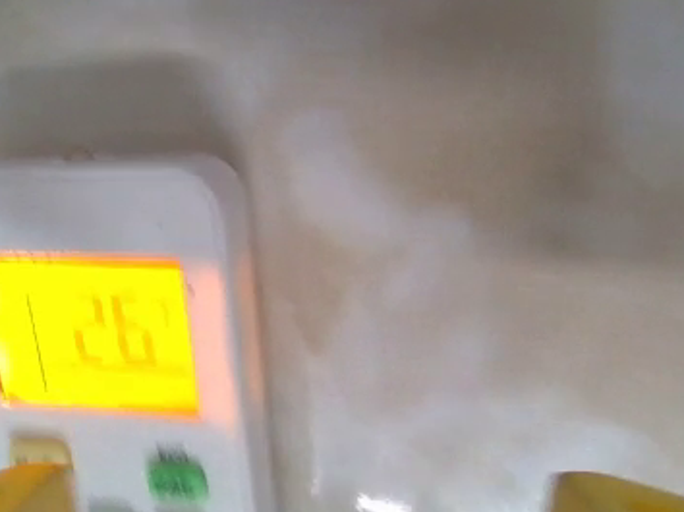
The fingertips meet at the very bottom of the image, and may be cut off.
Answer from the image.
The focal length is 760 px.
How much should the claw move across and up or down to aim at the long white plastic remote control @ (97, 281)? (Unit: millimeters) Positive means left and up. (34, 12)
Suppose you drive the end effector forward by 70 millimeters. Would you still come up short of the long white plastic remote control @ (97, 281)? Nope.
